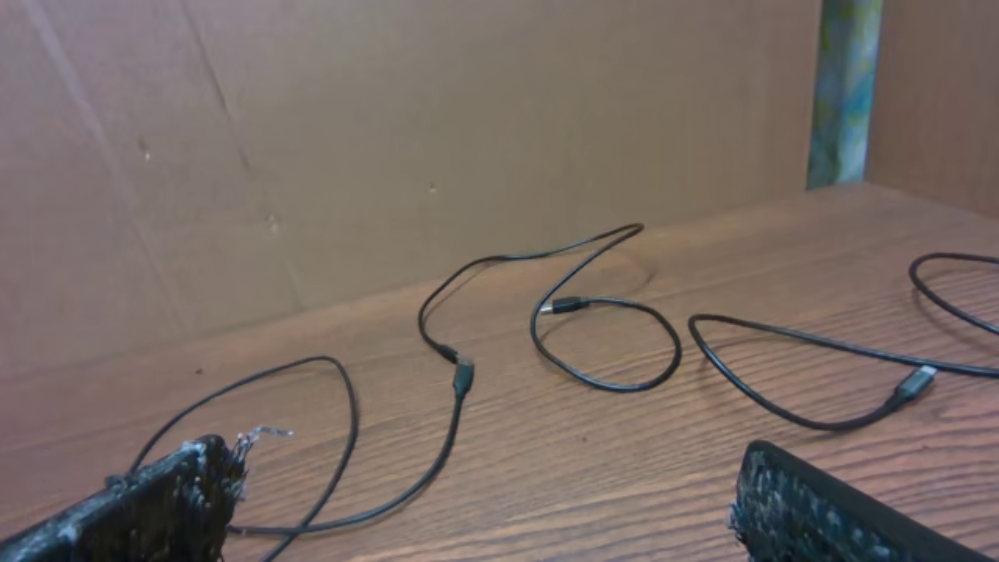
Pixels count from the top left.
Prompt: Estimate the camera's range to the small plug at (917, 381).
Response: approx. 319 millimeters

Prompt: Which way to the small plug at (917, 381) from the tool tip, left or right?
Response: right

